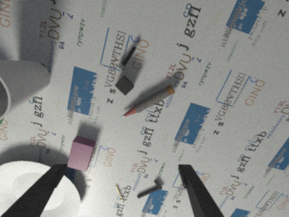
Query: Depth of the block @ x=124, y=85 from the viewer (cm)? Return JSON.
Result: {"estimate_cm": 27.5}
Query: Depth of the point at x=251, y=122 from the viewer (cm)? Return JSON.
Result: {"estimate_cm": 33.0}
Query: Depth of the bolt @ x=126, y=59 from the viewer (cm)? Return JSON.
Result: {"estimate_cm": 27.3}
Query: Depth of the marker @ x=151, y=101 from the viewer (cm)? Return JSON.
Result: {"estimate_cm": 29.1}
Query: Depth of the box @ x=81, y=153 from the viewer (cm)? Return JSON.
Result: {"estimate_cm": 32.3}
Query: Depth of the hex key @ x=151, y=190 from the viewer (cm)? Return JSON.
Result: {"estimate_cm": 38.3}
